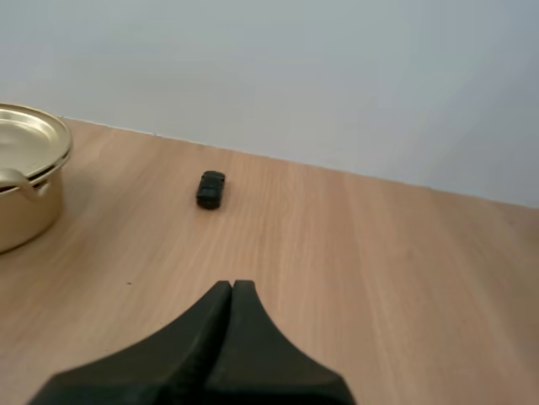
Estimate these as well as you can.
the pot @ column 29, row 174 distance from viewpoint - 24 cm
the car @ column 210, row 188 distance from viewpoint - 36 cm
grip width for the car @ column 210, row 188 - 3 cm
